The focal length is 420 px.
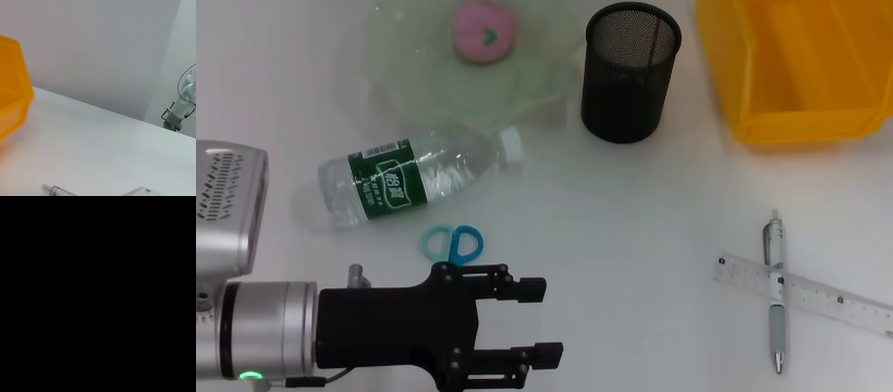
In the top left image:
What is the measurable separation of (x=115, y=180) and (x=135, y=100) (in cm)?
33.6

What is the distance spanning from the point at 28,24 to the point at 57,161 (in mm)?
378

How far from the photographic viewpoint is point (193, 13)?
2401 millimetres

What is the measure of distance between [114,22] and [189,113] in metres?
1.308

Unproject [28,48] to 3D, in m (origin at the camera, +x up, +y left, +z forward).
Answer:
(0.096, 0.133, 0.811)

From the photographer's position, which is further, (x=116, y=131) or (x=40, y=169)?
(x=116, y=131)

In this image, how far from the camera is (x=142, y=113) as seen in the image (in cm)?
81.7

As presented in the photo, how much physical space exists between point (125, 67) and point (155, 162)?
0.266m

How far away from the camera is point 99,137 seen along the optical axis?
620mm

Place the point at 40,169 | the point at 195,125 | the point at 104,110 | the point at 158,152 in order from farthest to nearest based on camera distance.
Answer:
the point at 195,125, the point at 104,110, the point at 158,152, the point at 40,169

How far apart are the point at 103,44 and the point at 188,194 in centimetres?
37.2

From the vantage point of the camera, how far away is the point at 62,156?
0.519 m

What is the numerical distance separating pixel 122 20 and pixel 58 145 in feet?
1.070

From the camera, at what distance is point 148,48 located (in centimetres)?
78.8

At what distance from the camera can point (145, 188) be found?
494 mm

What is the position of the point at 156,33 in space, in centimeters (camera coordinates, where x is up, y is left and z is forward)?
(12.1, -11.0, 78.1)

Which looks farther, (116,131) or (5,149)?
(116,131)

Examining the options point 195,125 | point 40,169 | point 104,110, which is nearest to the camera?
point 40,169

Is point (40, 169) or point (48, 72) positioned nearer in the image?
point (40, 169)

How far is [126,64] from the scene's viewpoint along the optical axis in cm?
79.8

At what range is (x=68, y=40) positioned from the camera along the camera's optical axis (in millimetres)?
799

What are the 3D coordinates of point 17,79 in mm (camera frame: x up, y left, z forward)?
(23, 96, 507)

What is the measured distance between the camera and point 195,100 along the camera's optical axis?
74.89 inches
